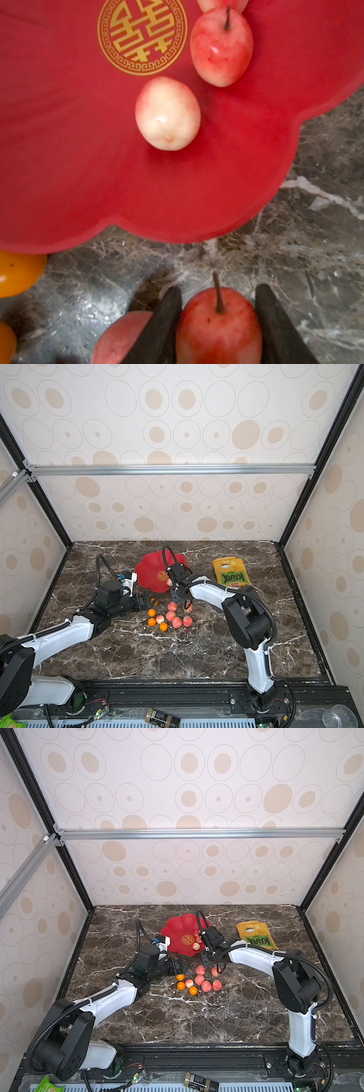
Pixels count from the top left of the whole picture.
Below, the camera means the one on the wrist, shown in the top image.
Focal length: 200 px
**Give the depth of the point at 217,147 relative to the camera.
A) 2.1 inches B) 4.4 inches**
B

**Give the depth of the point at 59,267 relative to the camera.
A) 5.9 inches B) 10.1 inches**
A

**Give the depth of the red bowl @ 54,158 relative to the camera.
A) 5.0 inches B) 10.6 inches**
A

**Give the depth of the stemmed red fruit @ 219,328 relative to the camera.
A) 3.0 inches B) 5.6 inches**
A

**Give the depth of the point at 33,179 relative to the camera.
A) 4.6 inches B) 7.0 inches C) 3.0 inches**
A

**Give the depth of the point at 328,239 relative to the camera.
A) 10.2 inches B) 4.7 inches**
B

